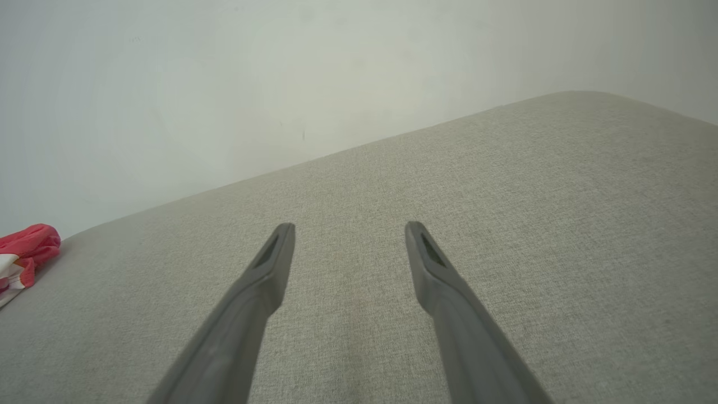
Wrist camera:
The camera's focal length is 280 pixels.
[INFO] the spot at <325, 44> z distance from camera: 50.2cm
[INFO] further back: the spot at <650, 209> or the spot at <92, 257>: the spot at <92, 257>
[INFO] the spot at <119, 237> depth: 39.9cm
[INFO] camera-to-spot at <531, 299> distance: 16.4cm
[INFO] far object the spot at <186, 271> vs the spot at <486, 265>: the spot at <186, 271>
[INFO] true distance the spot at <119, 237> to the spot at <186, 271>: 22.7cm
